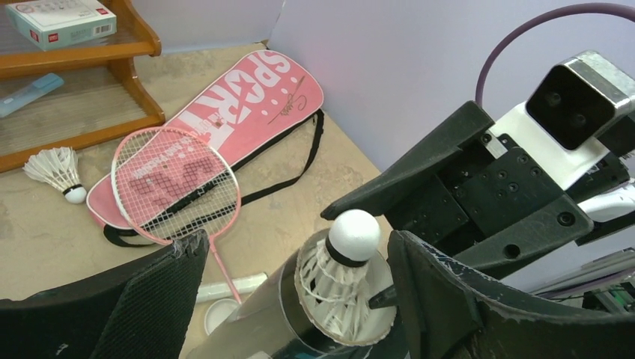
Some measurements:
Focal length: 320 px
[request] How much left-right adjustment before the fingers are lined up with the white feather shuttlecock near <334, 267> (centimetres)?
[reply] right 1.4
